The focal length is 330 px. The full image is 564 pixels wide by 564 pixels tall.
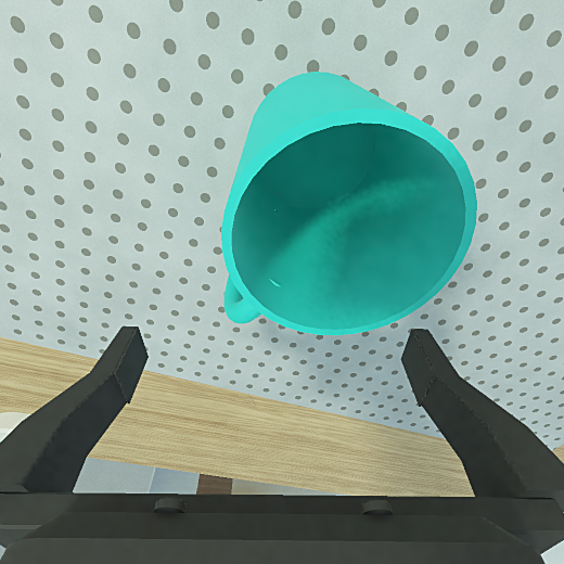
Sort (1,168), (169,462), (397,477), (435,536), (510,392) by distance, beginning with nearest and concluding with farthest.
(435,536) < (1,168) < (510,392) < (169,462) < (397,477)

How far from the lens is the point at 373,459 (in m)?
0.41

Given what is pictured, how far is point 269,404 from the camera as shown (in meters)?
0.33

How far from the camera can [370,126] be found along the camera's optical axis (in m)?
0.18

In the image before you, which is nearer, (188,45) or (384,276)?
(384,276)

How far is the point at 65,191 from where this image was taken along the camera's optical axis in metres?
0.20

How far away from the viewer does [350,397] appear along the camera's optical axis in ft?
1.07

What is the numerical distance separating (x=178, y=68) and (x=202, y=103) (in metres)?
0.02

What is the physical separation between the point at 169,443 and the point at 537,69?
1.457 ft

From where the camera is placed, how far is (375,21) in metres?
0.15

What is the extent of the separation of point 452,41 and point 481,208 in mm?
96

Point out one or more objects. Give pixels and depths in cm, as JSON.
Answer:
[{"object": "mug", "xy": [342, 210], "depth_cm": 19.1}]

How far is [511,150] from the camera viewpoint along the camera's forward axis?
0.19 m

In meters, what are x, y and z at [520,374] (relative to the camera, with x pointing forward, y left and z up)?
(0.309, -0.221, -0.086)

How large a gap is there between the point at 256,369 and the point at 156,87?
8.93 inches

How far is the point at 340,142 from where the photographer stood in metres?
0.18

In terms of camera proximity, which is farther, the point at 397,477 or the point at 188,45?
the point at 397,477

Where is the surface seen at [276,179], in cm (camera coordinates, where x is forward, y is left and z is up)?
(19.3, 0.4, 6.0)
